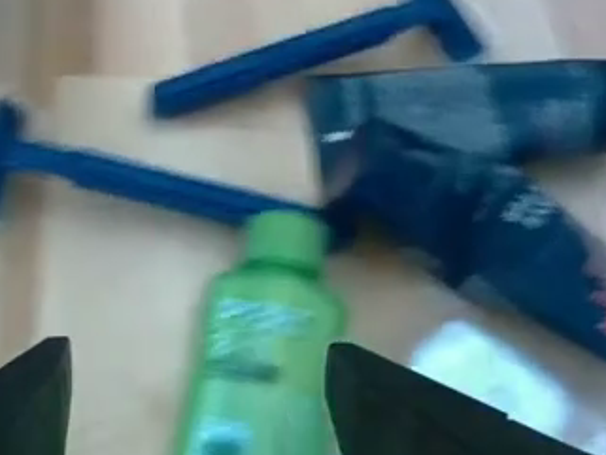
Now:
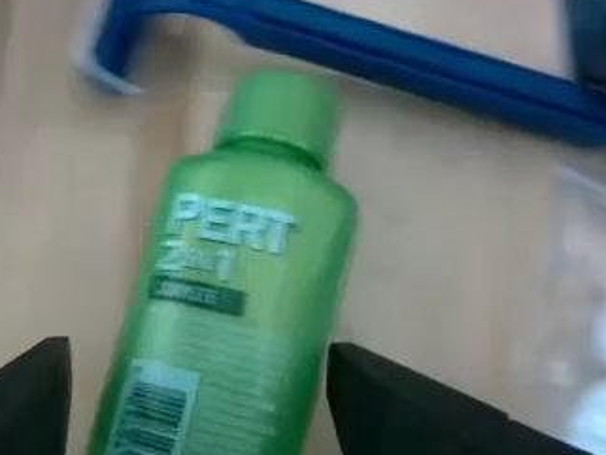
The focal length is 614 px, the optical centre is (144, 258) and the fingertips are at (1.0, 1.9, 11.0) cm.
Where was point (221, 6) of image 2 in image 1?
[57, 163]
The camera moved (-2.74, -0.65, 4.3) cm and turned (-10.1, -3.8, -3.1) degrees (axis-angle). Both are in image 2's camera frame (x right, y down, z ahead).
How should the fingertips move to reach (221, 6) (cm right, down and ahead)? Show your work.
Match in image 1: (57, 163)
Lens distortion: small
Corrected for the turn = (57, 163) rotated by (10.1, 3.8, 3.1) degrees = (104, 45)
Parallax in x = 104 − 221 = -117 px
Pixels from centre = 104 − 144 = -40 px
Depth = (focal length × move right − pixels from centre × move ahead) / parallax = (614 × (-2.74) − (-40) × 4.3) / (-117) = (-1682.36 − (-172)) / (-117) = -1510.36 / (-117) = 12.9 cm
Right of the camera = (x − centre x) × depth / focal length = (221 − 144) × 12.9 / 614 = 1.6 cm
Down from the camera = (y − centre y) × depth / focal length = (6 − 258) × 12.9 / 614 = -5.3 cm
From the fingertips = (right, down, depth) − fingertips = (1.6, -5.3, 12.9) − (1.0, 1.9, 11.0) = (0.6, -7.2, 1.9) cm
Would the fingertips close on that exact spot? no
